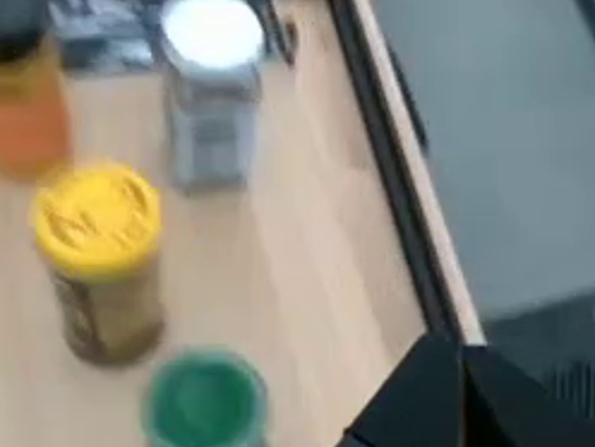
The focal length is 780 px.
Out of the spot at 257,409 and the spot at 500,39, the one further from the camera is the spot at 500,39.
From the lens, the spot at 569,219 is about 156cm away.
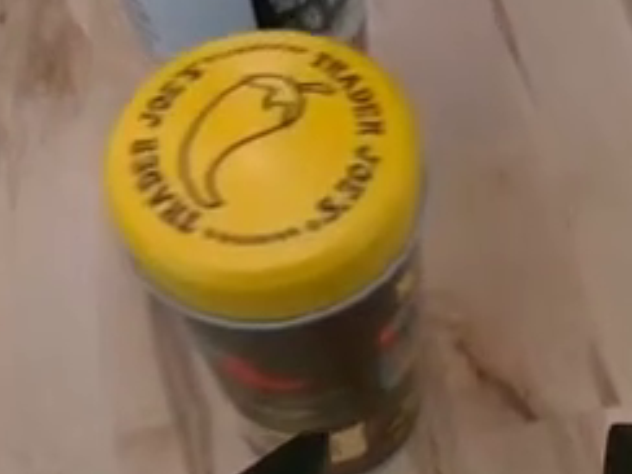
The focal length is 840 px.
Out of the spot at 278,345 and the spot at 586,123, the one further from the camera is the spot at 586,123.
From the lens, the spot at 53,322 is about 24cm away.
